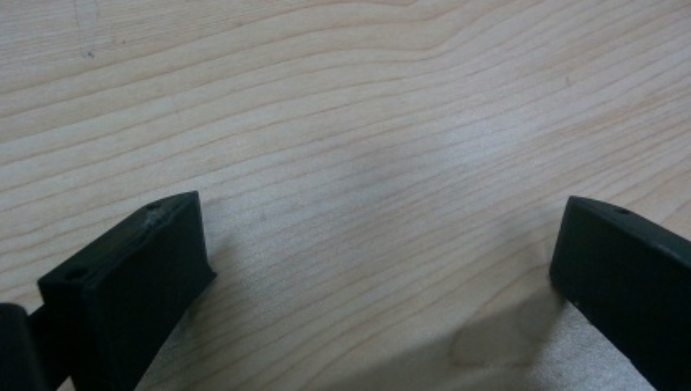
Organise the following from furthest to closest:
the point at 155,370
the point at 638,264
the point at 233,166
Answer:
the point at 233,166 → the point at 155,370 → the point at 638,264

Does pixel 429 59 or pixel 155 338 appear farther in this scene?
pixel 429 59

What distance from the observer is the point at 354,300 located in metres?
0.09

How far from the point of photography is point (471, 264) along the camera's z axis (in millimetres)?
96

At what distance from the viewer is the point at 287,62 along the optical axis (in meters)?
0.13

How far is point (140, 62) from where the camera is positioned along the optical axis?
0.415 ft

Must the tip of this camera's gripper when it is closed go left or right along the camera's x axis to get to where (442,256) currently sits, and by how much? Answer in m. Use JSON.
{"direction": "right", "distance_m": 0.017}

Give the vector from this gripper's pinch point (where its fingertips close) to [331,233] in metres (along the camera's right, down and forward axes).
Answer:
(-0.014, 0.003, -0.014)

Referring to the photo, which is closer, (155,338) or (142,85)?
(155,338)

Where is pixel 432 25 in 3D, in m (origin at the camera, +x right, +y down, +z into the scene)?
(0.033, -0.065, 0.135)

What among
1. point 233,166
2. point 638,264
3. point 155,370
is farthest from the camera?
point 233,166

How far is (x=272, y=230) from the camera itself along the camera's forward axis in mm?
100

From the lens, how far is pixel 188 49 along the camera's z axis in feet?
0.42

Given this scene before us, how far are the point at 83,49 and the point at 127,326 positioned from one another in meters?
0.12

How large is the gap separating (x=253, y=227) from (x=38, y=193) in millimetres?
67

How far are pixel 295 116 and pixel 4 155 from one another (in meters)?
0.09

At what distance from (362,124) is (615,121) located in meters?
0.08

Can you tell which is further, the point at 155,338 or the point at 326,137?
the point at 326,137

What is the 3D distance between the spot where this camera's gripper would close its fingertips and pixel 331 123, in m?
0.03

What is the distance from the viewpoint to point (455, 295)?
3.66 inches

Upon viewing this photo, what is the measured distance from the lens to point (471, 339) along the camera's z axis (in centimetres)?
8.8

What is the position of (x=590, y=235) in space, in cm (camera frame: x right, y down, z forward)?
(5.1, 0.8, 7.3)

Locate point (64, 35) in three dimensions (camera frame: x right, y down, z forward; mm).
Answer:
(-106, -61, 132)

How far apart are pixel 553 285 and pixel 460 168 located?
4.1cm

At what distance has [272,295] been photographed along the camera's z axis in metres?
0.09

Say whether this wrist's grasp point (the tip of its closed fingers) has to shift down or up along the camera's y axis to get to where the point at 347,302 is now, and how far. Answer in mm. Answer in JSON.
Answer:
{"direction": "down", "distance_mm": 20}
